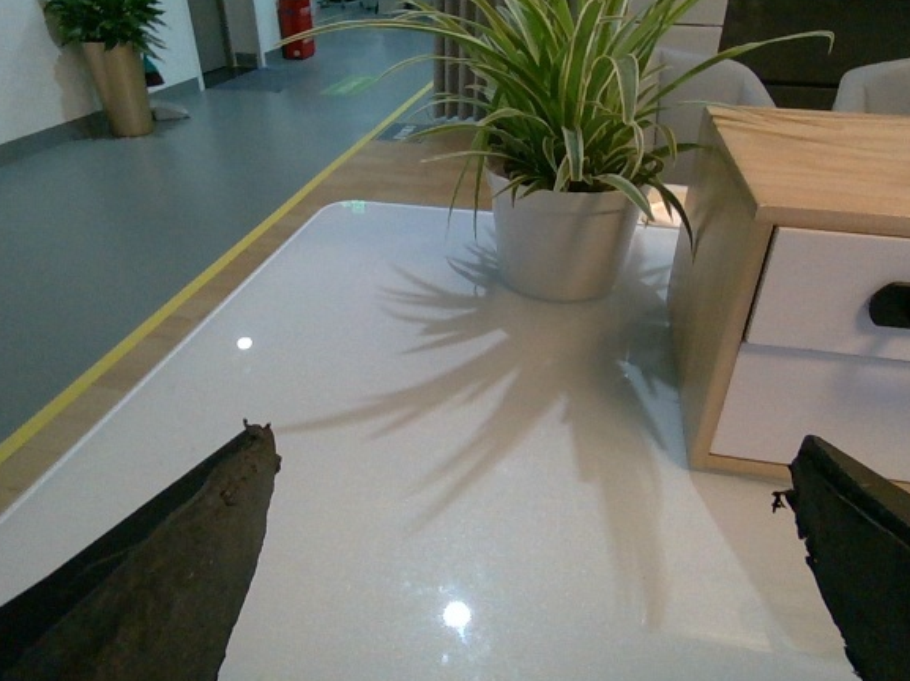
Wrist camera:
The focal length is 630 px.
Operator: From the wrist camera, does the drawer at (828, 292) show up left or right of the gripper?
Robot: right
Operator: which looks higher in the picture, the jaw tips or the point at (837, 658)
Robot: the jaw tips
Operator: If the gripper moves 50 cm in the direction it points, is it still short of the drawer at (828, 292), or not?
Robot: no
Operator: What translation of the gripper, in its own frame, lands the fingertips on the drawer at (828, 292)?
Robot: right: 20.4 cm, down: 10.2 cm and forward: 25.1 cm
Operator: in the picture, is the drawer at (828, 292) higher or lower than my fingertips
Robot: higher
